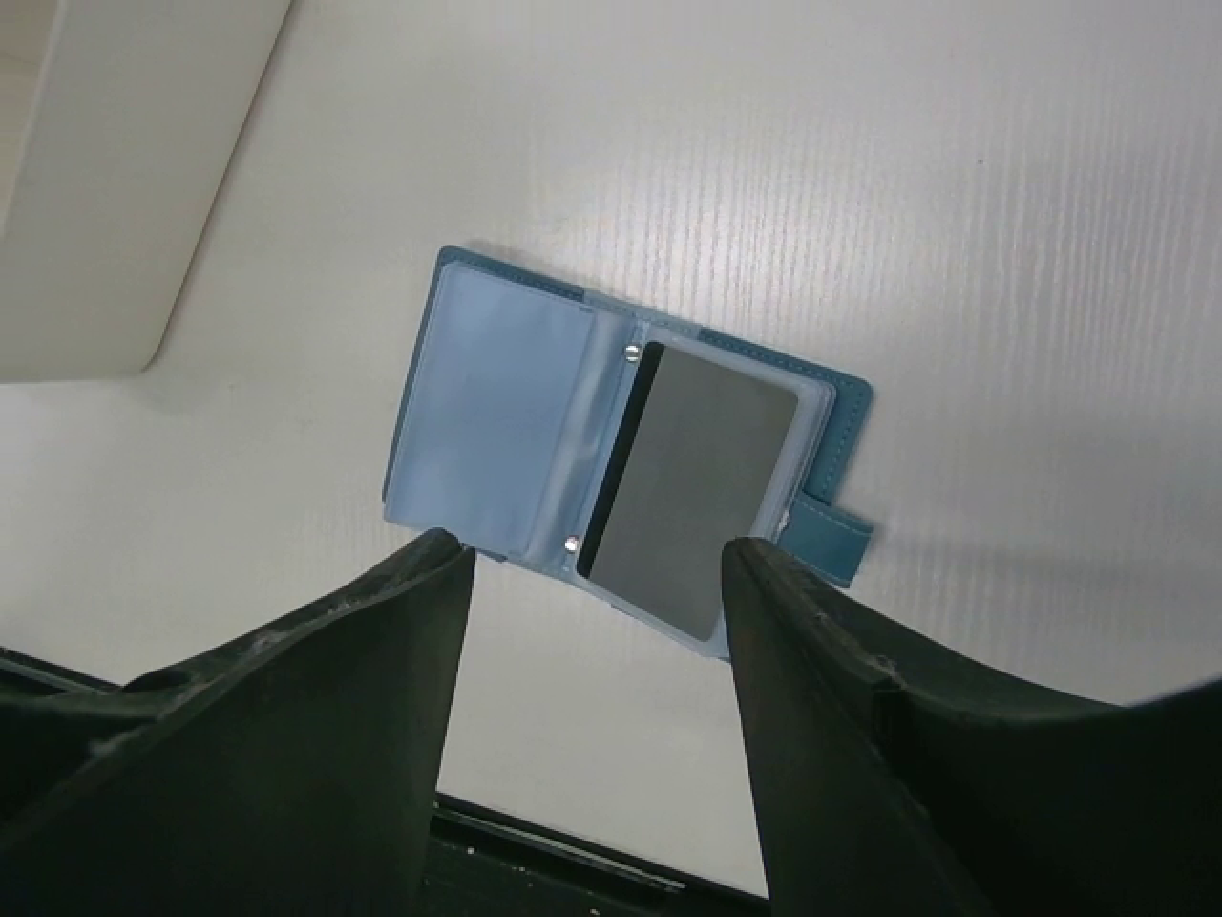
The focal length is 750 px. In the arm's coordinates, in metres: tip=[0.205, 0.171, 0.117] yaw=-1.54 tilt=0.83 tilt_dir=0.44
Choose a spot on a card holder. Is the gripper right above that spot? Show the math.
Card holder: pixel (516, 415)
Going straight down, the gripper lands at: (718, 478)
Gap right in the picture ≈ -0.072 m
Gap up in the picture ≈ 0.017 m
Picture right, in the arm's axes = (cos(yaw), sin(yaw)) = (cos(-1.54), sin(-1.54)) = (0.031, -1.000)
Picture up, in the arm's axes = (-sin(yaw), cos(yaw)) = (1.000, 0.031)
Move = gap right · picture right + gap up · picture up = -0.072 · (0.031, -1.000) + 0.017 · (1.000, 0.031) = (0.015, 0.073) m
Goal = tip + move = (0.205, 0.171) + (0.015, 0.073) = (0.220, 0.244) m
Length of the move = √(0.015² + 0.073²) = 0.075 m
Lined up (within 0.02 m)? 0.075 ≥ 0.02, so no
